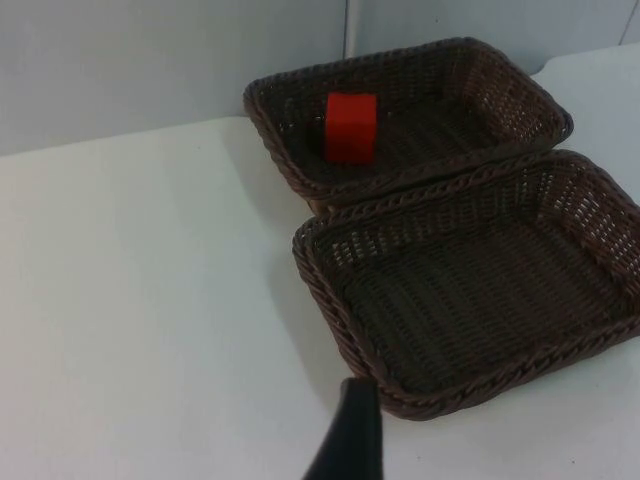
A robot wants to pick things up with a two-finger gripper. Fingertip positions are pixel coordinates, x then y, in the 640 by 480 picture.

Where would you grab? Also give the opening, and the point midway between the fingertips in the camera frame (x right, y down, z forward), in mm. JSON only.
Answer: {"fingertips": [[314, 131], [383, 134]], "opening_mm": 71, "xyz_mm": [25, -120, 622]}

